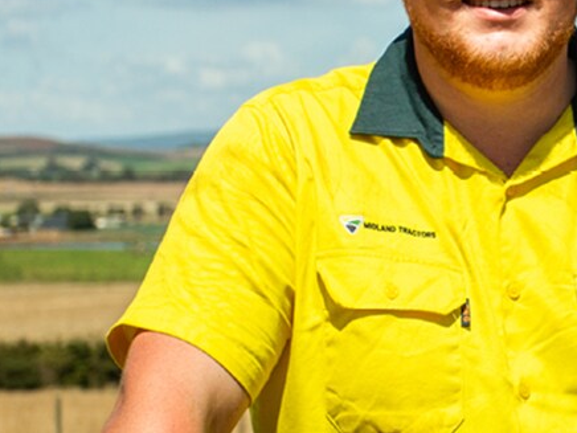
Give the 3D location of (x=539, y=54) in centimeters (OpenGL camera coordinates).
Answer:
(31, 20, -228)

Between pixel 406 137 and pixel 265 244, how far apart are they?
25 cm

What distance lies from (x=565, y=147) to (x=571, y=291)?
203mm

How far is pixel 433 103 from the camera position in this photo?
7.79 feet

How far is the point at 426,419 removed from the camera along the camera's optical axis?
87.0 inches

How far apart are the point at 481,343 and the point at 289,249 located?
10.2 inches

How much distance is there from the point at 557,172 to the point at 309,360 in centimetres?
42

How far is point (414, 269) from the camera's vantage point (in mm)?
2245

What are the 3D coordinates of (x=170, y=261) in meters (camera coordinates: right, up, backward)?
(-0.14, -0.05, -2.14)

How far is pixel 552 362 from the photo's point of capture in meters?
2.25

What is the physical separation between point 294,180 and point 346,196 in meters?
0.07

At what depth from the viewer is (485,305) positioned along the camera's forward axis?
2258 mm

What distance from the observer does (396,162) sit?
7.59 ft

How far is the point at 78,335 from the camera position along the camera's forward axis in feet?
185

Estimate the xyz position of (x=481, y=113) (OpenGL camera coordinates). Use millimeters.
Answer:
(244, 131, -2354)

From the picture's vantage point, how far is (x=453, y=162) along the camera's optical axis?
7.67 ft

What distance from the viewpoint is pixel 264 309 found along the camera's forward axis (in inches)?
84.9

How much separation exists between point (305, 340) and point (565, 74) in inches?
21.0
